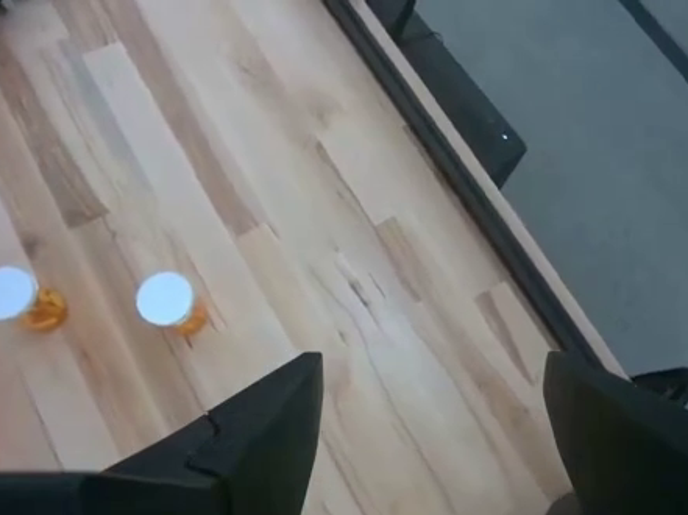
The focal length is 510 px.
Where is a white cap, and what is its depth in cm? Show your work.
Pixel: (5, 289)
Opposite edges: (5, 267), (5, 319)
Size in the image = 319 - 267 = 52 px
Actual size ~ 4.3 cm
Distance = focal length * actual size / size in the image = 510 * 4.3 / 52 = 42.2 cm
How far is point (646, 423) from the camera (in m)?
0.071
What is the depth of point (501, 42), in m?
1.678
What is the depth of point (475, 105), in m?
1.047
